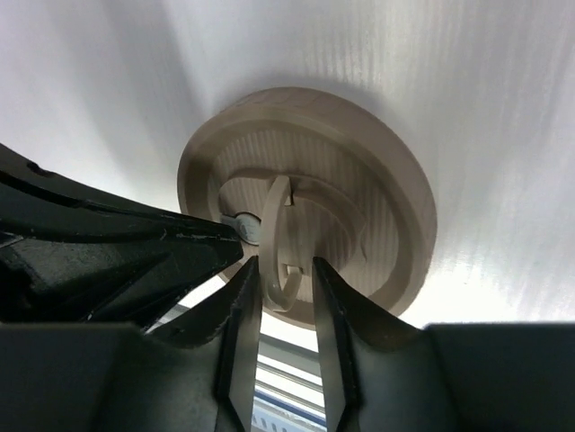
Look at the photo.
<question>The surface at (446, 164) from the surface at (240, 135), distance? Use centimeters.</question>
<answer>7.8 cm</answer>
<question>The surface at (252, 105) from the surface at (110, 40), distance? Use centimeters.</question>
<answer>8.5 cm</answer>
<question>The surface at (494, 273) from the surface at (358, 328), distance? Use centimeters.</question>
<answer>9.1 cm</answer>
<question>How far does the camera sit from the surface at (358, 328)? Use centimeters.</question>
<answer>7.6 cm</answer>
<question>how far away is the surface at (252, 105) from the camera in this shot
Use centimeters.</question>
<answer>12.8 cm</answer>
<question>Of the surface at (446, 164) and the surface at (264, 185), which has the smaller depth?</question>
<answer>the surface at (446, 164)</answer>
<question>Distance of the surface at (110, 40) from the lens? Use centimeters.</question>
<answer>15.9 cm</answer>
